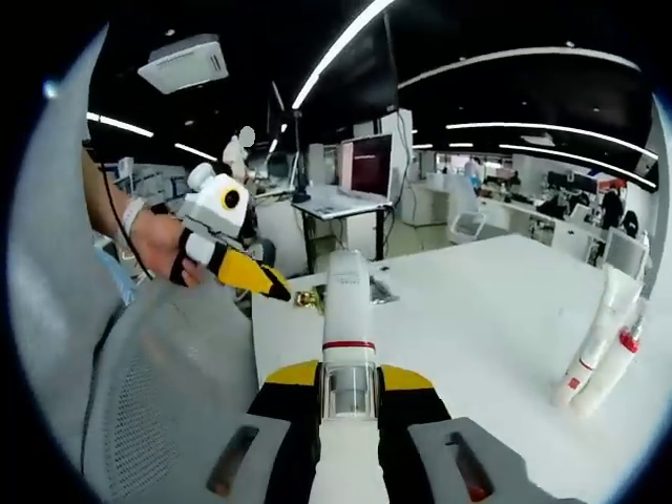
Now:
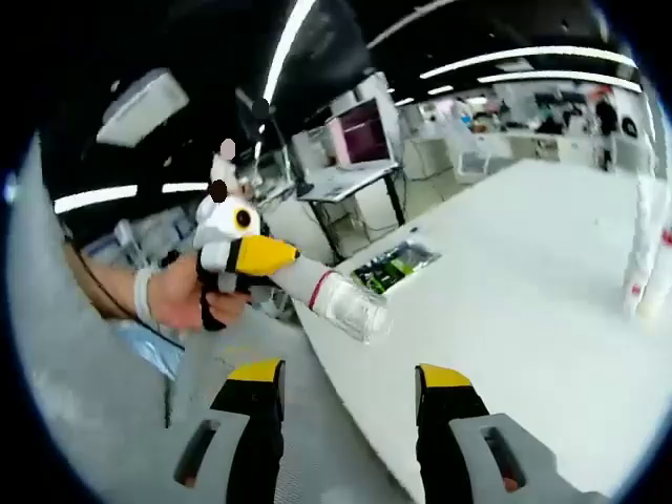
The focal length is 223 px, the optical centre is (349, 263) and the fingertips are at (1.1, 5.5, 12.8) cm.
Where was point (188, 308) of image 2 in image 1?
[164, 256]
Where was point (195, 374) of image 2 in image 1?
[147, 308]
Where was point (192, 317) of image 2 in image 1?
[163, 263]
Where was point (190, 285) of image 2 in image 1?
[172, 244]
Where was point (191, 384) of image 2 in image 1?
[139, 315]
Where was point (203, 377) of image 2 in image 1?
[152, 313]
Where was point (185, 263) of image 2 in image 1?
[173, 221]
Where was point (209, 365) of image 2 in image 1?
[163, 306]
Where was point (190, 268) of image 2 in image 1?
[176, 232]
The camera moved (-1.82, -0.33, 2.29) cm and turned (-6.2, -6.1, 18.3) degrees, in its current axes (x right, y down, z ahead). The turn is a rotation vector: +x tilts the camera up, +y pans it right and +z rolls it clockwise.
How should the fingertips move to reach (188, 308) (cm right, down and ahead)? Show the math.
Same point in image 1: (164, 256)
Lens distortion: too large to triangulate
Depth ≈ 20.3 cm
Right of the camera ≈ -18.5 cm
Down from the camera ≈ 5.2 cm
From the fingertips = (right, down, depth) - fingertips = (-18.5, 5.2, 20.3) - (1.1, 5.5, 12.8) = (-19.6, -0.3, 7.5) cm
Between the fingers? no
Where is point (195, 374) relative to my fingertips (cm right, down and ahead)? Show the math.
Same point in image 1: (147, 308)
Lens distortion: too large to triangulate
Depth ≈ 18.4 cm
Right of the camera ≈ -17.4 cm
Down from the camera ≈ 12.6 cm
From the fingertips = (right, down, depth) - fingertips = (-17.4, 12.6, 18.4) - (1.1, 5.5, 12.8) = (-18.5, 7.1, 5.6) cm
Between the fingers? no
